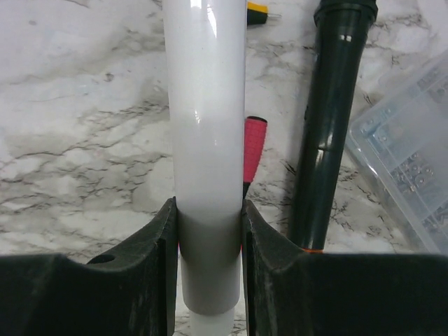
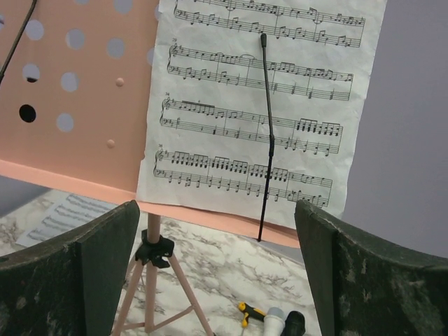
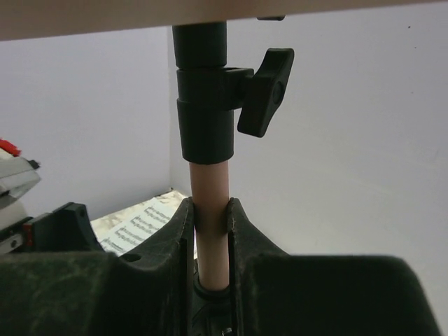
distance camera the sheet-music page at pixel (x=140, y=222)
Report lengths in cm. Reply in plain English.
The sheet-music page at pixel (x=140, y=222) sits about 71.6 centimetres away.
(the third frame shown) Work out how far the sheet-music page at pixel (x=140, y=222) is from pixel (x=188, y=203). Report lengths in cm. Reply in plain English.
Straight line: 62.9 centimetres.
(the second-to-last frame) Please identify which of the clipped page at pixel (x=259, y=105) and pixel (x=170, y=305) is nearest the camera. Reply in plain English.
Going with the clipped page at pixel (x=259, y=105).
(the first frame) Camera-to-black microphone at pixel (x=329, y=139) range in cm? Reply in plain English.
Maybe 22.5 centimetres.
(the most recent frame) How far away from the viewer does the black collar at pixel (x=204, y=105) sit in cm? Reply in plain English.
Looks like 11.1 centimetres.
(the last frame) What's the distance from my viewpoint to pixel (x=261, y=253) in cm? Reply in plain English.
Maybe 7.8 centimetres.
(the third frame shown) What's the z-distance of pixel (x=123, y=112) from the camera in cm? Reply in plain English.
Maybe 72.2 centimetres.
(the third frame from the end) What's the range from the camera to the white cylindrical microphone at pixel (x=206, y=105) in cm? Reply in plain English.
Looks like 10.7 centimetres.
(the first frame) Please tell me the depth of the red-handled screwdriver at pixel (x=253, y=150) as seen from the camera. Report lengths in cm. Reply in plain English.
Estimated at 23.1 centimetres.
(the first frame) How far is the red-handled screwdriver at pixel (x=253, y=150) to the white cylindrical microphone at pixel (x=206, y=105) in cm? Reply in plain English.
Roughly 12.8 centimetres in a straight line.
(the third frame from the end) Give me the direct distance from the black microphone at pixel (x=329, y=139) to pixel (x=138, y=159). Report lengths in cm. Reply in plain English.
Straight line: 16.3 centimetres.
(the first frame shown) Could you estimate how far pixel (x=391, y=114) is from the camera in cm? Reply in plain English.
Estimated at 24.9 centimetres.
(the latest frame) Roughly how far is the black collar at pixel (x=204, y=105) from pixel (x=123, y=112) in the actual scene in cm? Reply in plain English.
About 67.6 centimetres apart.
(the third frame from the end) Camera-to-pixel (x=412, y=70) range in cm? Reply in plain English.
26.8 centimetres or so.
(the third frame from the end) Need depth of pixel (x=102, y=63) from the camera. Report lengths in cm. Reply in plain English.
It's roughly 23.4 centimetres from the lens.
